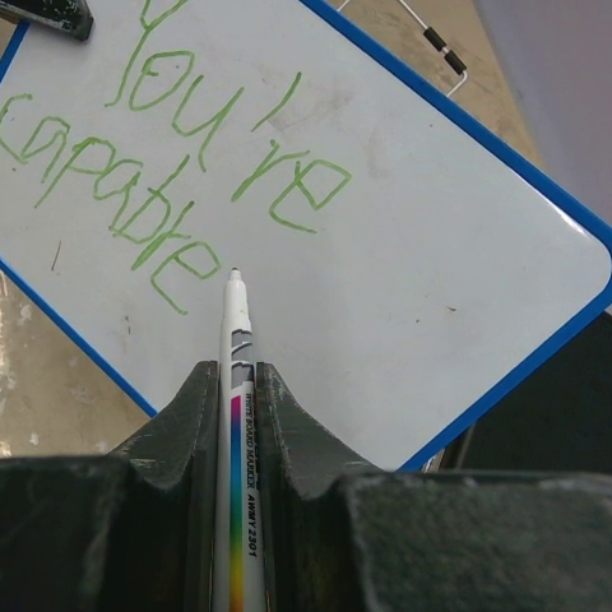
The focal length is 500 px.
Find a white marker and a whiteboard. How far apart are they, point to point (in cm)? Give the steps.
White marker: at (237, 547), depth ≈ 9.1 cm
Whiteboard: at (212, 137), depth ≈ 23.6 cm
Gap across the image ≈ 12.7 cm
Depth gap = 23.6 - 9.1 = 14.5 cm
Straight-line distance = sqrt(gap across the image^2 + depth gap^2) = sqrt(12.7^2 + 14.5^2) = 19.3 cm
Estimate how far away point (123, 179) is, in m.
0.254
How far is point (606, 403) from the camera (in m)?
0.472
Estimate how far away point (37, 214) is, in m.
0.272
